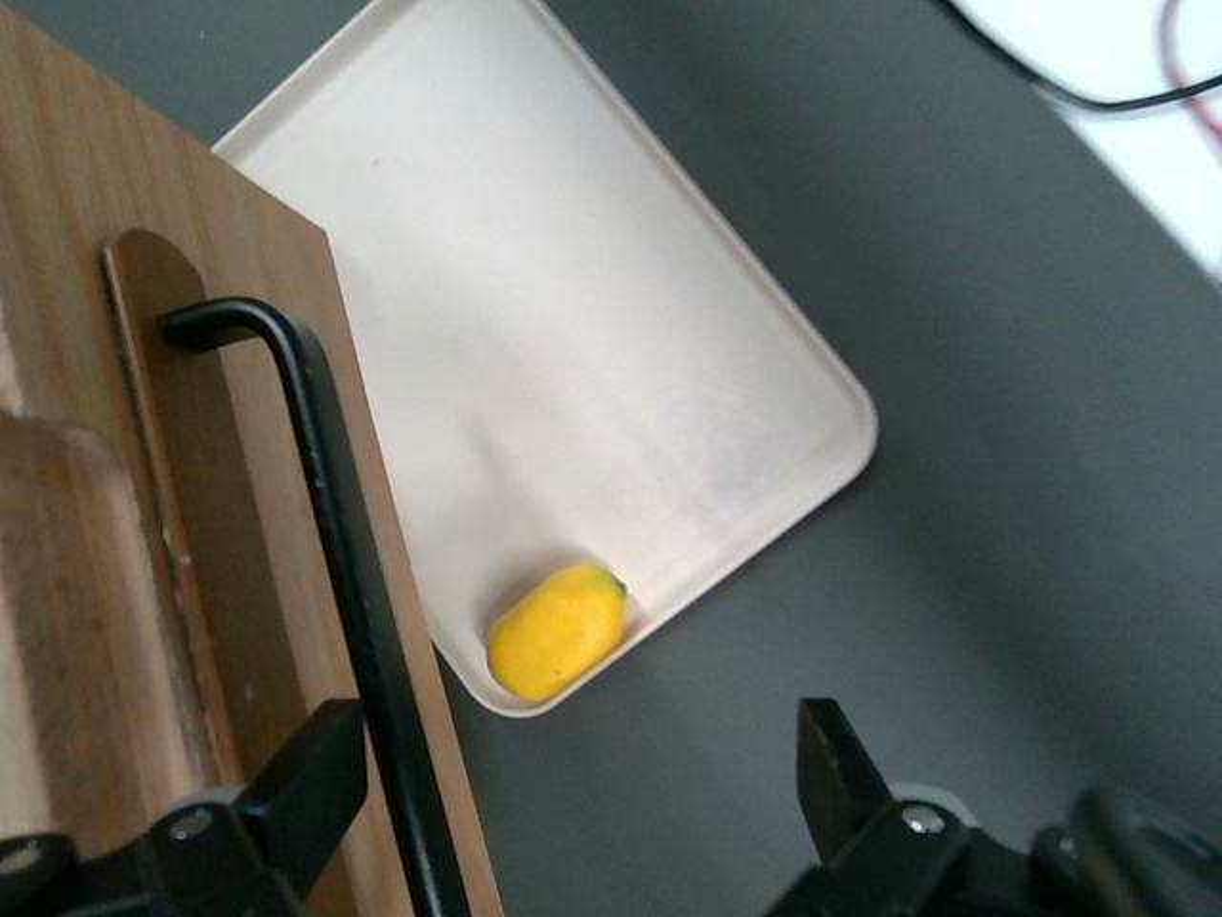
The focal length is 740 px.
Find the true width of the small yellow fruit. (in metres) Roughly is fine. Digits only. 0.05
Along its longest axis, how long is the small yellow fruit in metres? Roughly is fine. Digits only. 0.08
